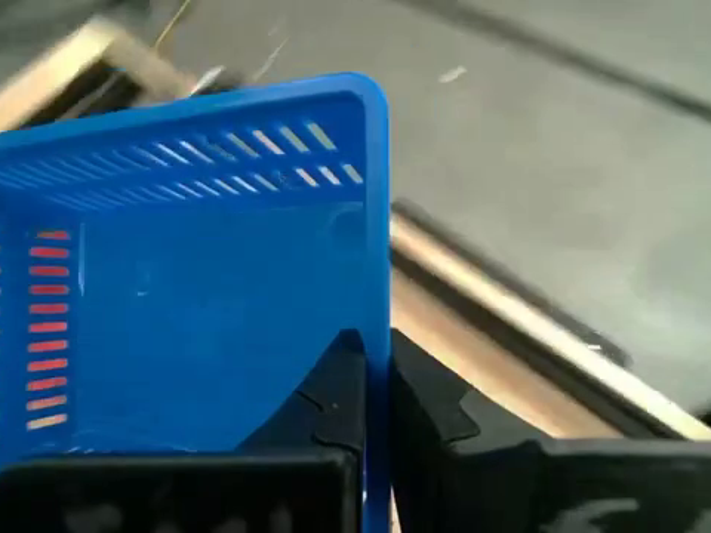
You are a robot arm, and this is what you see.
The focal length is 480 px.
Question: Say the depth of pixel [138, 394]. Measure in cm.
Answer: 17.5 cm

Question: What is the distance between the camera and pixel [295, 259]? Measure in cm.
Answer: 16.6 cm

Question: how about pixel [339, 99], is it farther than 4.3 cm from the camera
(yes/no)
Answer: yes

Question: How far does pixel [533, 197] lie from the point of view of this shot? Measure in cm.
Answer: 145.0 cm

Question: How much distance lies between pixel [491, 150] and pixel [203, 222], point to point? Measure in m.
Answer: 1.492 m

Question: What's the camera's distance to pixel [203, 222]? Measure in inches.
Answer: 6.9 in

